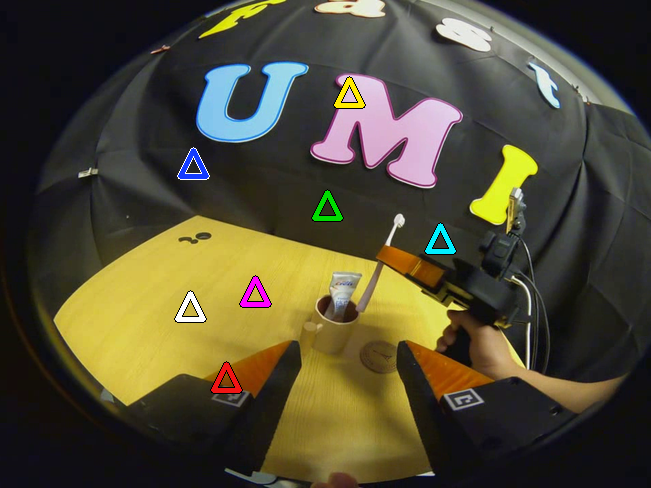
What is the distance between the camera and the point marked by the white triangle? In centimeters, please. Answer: 37.0
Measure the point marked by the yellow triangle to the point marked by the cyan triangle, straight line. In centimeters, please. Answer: 57.3
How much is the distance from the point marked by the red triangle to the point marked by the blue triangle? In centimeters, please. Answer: 74.5
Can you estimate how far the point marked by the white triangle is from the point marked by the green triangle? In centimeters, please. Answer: 47.7
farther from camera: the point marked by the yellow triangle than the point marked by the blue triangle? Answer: No.
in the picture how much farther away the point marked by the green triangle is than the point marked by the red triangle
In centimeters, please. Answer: 54.9
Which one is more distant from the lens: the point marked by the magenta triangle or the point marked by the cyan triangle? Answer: point marked by the cyan triangle
